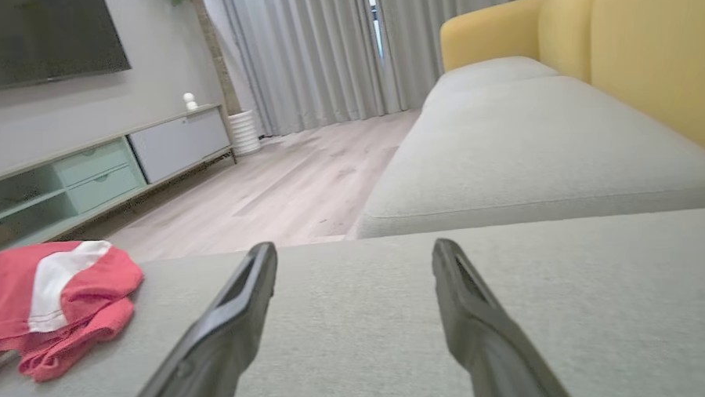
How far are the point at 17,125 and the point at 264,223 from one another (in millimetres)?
1508

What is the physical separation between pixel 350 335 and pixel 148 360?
0.184 metres

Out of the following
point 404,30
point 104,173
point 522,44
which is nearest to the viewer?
point 104,173

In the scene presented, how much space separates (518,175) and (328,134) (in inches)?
114.71

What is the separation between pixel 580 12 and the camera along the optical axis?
138.9 cm

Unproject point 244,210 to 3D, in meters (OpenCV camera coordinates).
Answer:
(-0.547, 0.063, 1.957)

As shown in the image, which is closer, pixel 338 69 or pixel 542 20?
pixel 542 20

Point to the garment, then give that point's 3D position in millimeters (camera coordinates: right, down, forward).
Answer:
(34, 309), at (-320, 111, 372)

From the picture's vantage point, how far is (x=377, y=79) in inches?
143.66

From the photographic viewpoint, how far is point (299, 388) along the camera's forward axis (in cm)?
25.4

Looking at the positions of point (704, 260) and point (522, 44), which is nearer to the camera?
point (704, 260)

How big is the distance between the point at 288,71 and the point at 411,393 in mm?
3911

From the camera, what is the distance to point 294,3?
3601mm

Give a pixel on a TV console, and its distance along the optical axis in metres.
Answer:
[52,183], 1.885 metres

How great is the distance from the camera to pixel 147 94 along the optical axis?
2.834m

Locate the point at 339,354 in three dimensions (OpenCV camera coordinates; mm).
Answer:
(-9, 114, 276)

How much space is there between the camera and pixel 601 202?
0.519 metres

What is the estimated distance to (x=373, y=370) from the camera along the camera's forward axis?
0.831 ft

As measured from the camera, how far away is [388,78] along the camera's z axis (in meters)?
3.615
